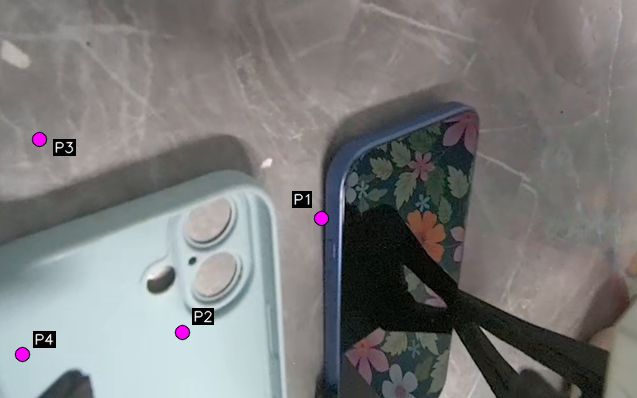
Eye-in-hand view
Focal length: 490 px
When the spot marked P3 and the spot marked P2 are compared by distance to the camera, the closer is the spot marked P3.
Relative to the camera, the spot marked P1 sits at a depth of 168 mm.
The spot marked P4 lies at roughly 119 mm from the camera.
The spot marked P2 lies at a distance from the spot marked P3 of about 68 mm.
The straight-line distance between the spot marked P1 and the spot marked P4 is 90 mm.
